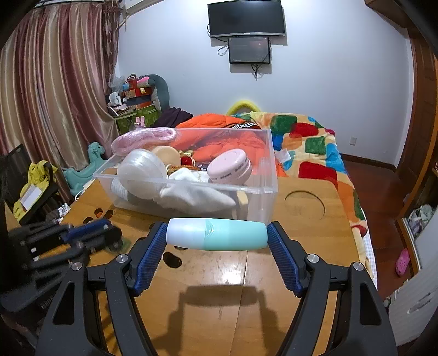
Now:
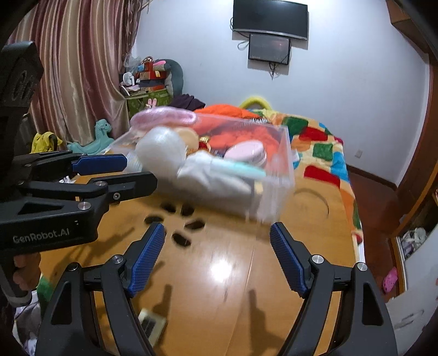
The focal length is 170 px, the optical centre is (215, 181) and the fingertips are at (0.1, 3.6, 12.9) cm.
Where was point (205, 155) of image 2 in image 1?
[187, 171]
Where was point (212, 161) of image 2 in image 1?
[193, 177]
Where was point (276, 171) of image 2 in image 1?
[263, 176]
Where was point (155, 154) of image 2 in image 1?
[135, 177]
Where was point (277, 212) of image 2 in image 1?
[267, 219]
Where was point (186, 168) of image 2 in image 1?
[168, 187]
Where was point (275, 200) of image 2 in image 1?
[263, 207]
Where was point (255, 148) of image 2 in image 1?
[237, 158]
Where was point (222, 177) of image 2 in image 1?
[206, 192]
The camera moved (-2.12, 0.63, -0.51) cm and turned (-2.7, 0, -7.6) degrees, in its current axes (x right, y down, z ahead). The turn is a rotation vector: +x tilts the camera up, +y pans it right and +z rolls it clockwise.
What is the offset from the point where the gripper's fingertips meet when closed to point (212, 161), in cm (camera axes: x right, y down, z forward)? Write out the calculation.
Same point in image 1: (193, 177)
Lens distortion: small
With the camera's turn undone = (193, 177) rotated by (2.7, 0, 7.6) degrees = (194, 166)
Shift in x = 194 − 212 = -18 px
Pixels from centre = 194 − 215 = -21 px
Depth = (focal length × move right − pixels from centre × move ahead) / shift = (170 × (-2.12) − (-21) × (-0.51)) / (-18) = (-360.4 − 10.71) / (-18) = -371.11 / (-18) = 20.6 cm
Right of the camera = (x − centre x) × depth / focal length = (212 − 215) × 20.6 / 170 = -0.4 cm
Down from the camera = (y − centre y) × depth / focal length = (161 − 181) × 20.6 / 170 = -2.4 cm
From the fingertips = (right, down, depth) − fingertips = (-0.4, -2.4, 20.6) − (0.1, 3.6, 12.9) = (-0.5, -6.0, 7.7) cm
Between the fingers? no
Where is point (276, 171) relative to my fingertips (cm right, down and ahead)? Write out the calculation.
Same point in image 1: (263, 176)
Lens distortion: too large to triangulate
Depth by eye ≈ 27.2 cm
Right of the camera ≈ 10.2 cm
Down from the camera ≈ -1.8 cm
From the fingertips = (right, down, depth) − fingertips = (10.2, -1.8, 27.2) − (0.1, 3.6, 12.9) = (10.1, -5.4, 14.3) cm
Between the fingers? no
